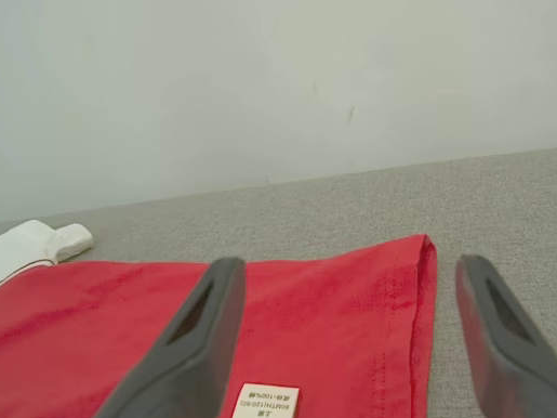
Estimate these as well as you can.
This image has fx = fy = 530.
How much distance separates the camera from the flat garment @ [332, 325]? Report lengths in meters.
0.269 meters.
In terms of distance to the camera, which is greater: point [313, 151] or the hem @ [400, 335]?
Point [313, 151].
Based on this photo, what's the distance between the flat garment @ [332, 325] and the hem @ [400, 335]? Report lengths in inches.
1.5 inches.
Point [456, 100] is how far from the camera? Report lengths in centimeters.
54.1 centimeters.
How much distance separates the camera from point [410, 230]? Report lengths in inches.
13.1 inches.
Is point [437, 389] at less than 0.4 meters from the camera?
Yes.
